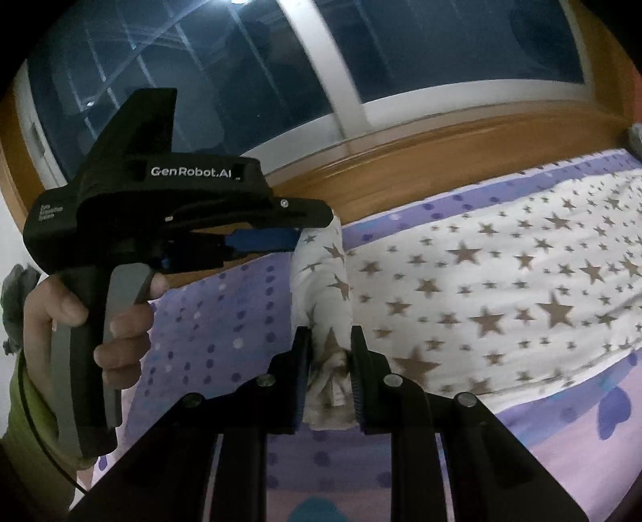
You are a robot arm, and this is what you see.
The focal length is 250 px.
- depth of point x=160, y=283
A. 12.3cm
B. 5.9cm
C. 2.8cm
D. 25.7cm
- A
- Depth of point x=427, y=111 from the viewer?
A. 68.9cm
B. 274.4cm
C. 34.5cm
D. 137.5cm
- C
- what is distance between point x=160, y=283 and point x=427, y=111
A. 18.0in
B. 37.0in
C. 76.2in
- A
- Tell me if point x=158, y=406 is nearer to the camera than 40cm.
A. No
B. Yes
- B
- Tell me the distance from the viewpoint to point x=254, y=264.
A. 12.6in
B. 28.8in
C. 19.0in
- A
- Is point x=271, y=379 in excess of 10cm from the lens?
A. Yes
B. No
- B
